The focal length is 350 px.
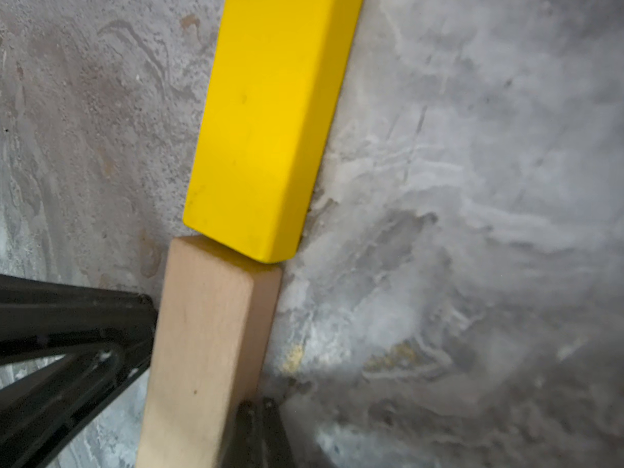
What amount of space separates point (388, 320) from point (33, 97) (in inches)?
7.58

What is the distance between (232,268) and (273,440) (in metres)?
0.037

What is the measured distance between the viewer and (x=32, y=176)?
0.516ft

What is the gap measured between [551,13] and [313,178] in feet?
0.165

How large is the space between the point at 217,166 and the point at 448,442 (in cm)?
7.6

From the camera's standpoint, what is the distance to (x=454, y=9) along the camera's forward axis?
0.238 feet

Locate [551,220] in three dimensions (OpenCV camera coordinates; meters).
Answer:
(0.041, -0.002, 0.068)

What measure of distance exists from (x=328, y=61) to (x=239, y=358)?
66 millimetres

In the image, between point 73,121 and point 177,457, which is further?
point 73,121

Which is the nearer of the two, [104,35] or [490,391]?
[490,391]

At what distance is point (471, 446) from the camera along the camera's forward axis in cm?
7.6

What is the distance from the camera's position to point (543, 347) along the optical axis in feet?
0.229

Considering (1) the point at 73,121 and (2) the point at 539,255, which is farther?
(1) the point at 73,121

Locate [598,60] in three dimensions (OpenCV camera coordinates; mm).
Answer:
(46, -27, 64)

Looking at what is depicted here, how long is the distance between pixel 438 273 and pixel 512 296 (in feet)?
0.042

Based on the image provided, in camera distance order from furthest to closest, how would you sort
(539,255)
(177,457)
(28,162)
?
1. (28,162)
2. (177,457)
3. (539,255)

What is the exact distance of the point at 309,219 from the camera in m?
0.089

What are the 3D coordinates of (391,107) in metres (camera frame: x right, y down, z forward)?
(0.017, -0.026, 0.079)

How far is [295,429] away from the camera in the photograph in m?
0.094

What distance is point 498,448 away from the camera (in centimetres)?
7.4

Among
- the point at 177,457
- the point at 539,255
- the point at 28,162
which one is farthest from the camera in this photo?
the point at 28,162

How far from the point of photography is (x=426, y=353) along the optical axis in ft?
0.258

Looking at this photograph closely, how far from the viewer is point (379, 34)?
0.079m
